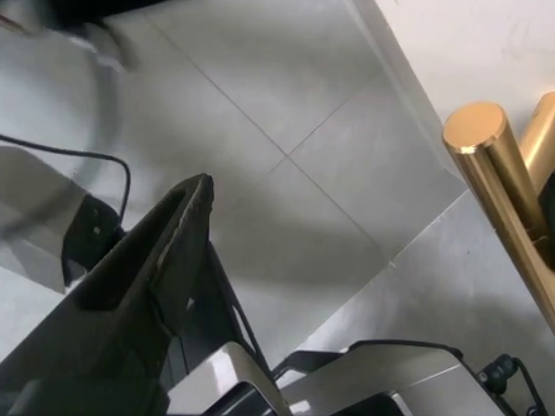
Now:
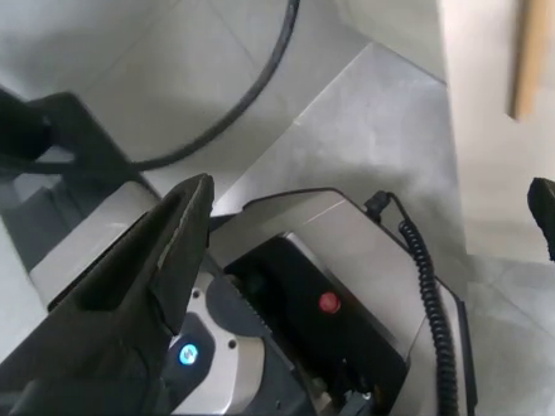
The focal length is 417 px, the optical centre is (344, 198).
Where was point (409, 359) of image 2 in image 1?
out of view
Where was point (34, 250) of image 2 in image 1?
hidden
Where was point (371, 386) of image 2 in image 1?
out of view
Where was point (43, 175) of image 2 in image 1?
hidden
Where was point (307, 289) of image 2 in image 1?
out of view
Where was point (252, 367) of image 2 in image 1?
out of view
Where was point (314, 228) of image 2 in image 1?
[416, 393]
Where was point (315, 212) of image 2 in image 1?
[421, 372]
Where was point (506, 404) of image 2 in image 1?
out of view
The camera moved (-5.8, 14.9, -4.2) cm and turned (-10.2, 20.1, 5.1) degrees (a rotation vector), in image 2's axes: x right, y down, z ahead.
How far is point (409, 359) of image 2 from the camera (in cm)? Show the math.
Match in image 1: out of view, so can't triangulate
Estimated depth ~ 72.6 cm
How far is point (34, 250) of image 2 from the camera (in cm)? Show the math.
Match in image 1: hidden, so can't triangulate
Estimated depth ~ 57.0 cm
